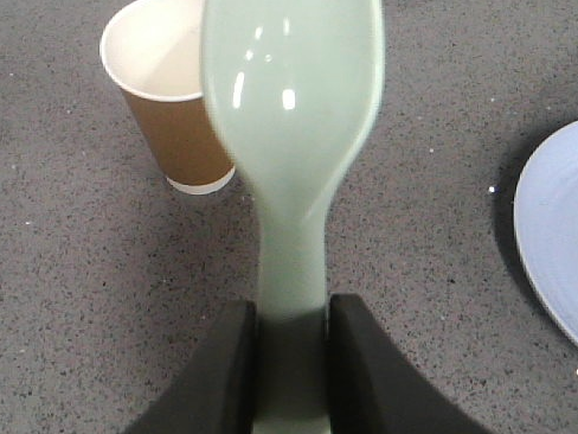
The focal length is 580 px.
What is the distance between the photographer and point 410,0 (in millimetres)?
539

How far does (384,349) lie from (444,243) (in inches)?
13.40

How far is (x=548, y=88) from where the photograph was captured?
0.493 metres

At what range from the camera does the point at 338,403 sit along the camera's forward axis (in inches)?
4.03

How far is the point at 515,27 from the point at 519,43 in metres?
0.019

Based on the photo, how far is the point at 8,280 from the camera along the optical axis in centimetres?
40.0

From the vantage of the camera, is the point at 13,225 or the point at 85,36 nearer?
the point at 13,225

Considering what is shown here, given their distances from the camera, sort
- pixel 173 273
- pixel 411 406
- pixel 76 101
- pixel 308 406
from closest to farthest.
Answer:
pixel 411 406
pixel 308 406
pixel 173 273
pixel 76 101

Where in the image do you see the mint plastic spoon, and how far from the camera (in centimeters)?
[291,63], 12.5 centimeters

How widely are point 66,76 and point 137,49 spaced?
0.466 feet

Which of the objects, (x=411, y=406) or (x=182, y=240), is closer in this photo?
(x=411, y=406)

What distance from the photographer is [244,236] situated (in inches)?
16.55

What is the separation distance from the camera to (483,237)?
425mm

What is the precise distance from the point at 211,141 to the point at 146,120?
4.4 centimetres

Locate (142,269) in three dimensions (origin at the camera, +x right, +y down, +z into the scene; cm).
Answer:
(-10.1, 3.6, 40.6)

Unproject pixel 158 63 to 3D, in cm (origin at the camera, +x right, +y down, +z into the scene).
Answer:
(-8.9, -10.5, 39.5)

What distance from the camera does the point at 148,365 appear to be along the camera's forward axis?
0.376m

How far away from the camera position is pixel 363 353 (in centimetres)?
9.3
